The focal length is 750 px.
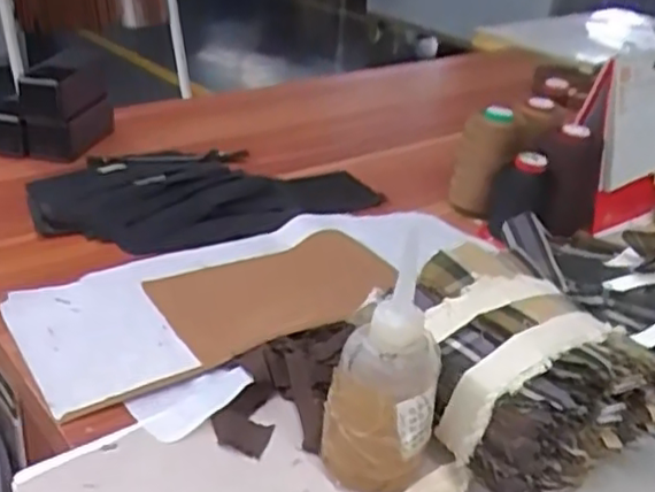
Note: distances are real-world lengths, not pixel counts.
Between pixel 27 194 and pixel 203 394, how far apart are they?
0.347m

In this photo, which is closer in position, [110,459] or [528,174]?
[110,459]

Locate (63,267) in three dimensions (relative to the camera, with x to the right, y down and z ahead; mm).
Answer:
(-237, 19, 669)

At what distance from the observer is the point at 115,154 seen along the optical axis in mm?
893

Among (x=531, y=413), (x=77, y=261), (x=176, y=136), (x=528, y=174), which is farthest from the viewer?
(x=176, y=136)

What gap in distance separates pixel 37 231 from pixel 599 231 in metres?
0.579

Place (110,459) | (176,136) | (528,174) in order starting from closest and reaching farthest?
(110,459) < (528,174) < (176,136)

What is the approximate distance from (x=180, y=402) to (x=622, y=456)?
0.304m

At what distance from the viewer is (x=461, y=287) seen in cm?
51.9

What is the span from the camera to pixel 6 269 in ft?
2.183

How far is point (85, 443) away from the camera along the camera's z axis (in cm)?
48.3

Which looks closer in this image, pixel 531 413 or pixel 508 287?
pixel 531 413

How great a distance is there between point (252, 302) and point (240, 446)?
0.760ft

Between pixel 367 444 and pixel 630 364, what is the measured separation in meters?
0.171

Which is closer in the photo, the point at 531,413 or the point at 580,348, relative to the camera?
the point at 531,413

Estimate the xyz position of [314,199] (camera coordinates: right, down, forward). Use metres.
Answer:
(-0.015, -0.051, 0.832)

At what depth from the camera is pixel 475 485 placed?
474 mm

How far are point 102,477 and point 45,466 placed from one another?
0.037 meters

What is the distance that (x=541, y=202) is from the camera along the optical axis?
0.795m

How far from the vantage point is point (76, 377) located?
0.537 m

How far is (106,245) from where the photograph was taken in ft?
2.277

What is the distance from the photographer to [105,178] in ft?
2.584

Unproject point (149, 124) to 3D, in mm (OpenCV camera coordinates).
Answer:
(-228, -156, 962)
